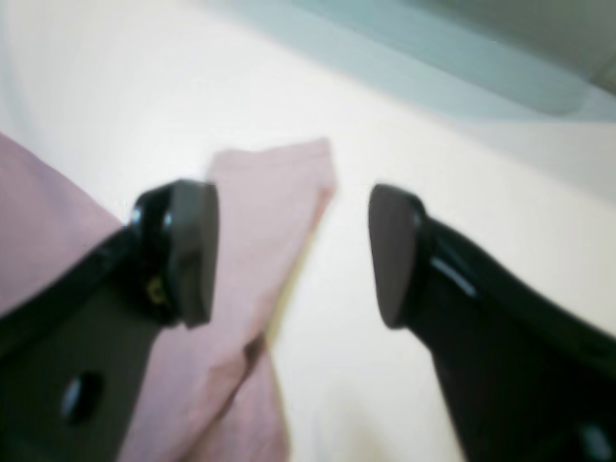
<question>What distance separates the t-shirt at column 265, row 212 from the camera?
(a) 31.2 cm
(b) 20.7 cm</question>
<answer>(a)</answer>
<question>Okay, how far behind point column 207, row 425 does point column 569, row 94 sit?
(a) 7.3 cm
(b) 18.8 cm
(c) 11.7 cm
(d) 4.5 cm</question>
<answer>(c)</answer>
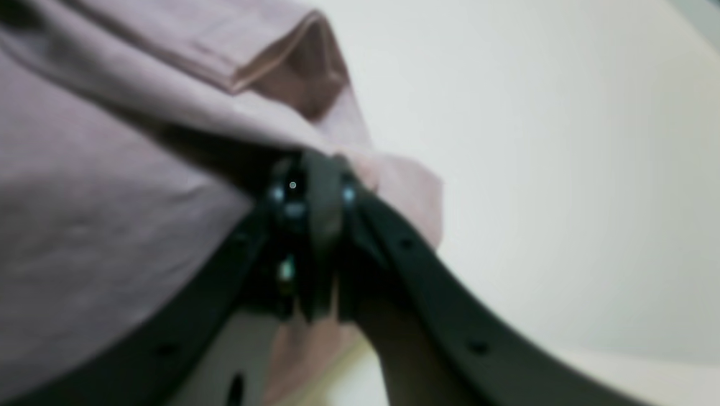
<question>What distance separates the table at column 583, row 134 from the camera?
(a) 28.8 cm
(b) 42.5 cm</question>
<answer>(a)</answer>
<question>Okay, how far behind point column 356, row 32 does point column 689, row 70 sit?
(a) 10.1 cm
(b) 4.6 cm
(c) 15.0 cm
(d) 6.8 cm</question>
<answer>(c)</answer>
